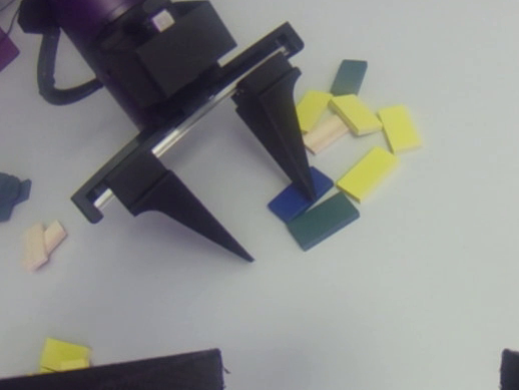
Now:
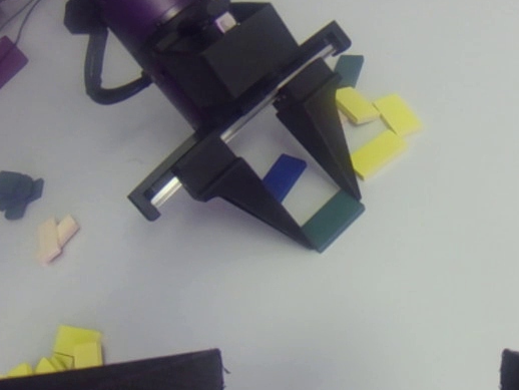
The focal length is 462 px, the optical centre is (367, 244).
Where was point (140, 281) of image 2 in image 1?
[130, 295]
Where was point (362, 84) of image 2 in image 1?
[365, 92]
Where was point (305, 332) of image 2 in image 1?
[302, 357]
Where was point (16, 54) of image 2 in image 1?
[8, 45]
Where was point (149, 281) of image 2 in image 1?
[139, 295]
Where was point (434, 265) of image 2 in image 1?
[438, 289]
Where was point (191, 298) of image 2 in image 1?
[184, 316]
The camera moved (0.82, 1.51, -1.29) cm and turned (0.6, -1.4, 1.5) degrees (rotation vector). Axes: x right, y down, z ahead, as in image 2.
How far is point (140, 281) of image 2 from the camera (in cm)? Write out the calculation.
Same point in image 1: (130, 295)
Lens distortion: too large to triangulate
Depth ≈ 29.2 cm
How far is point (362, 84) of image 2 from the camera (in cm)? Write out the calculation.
Same point in image 1: (365, 92)
Lens distortion: too large to triangulate
Depth ≈ 36.4 cm
